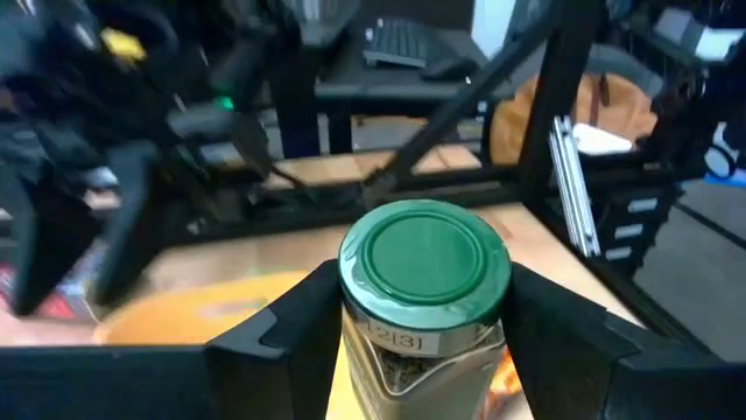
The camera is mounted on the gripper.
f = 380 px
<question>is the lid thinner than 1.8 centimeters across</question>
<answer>no</answer>
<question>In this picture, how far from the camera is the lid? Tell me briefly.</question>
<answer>It's about 9.2 centimeters away.</answer>
